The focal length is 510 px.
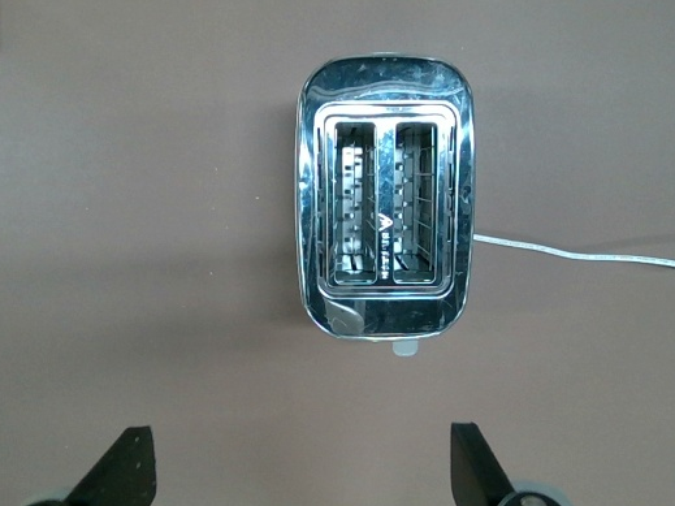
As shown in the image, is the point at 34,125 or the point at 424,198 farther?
the point at 34,125

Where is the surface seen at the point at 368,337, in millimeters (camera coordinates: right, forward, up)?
(28, 452, -76)

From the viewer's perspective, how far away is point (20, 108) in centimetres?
59.3

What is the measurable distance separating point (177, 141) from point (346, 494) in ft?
1.659

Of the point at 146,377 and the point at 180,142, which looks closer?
the point at 180,142

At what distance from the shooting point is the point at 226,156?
23.73 inches

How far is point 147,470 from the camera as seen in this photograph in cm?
15.0

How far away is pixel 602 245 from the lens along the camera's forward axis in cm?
61.9

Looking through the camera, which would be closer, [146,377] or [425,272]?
[425,272]

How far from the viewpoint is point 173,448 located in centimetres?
66.0

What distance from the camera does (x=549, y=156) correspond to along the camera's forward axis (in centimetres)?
60.3

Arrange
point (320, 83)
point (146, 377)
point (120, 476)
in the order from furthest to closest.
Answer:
point (146, 377) > point (320, 83) > point (120, 476)

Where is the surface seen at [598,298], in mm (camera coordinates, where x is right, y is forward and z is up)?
(328, 629, -57)

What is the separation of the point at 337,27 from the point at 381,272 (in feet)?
1.012

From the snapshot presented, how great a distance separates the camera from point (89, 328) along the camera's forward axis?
0.634 m

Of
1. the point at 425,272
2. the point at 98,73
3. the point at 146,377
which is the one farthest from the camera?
the point at 146,377

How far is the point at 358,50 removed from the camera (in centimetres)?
58.4

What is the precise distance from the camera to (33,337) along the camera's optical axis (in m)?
0.635

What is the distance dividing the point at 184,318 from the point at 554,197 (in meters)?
0.482

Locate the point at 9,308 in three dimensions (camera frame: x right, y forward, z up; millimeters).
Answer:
(-413, 628, -71)

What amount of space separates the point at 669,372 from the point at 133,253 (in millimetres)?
697

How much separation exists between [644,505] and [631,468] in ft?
0.189

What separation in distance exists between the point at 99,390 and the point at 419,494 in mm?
443
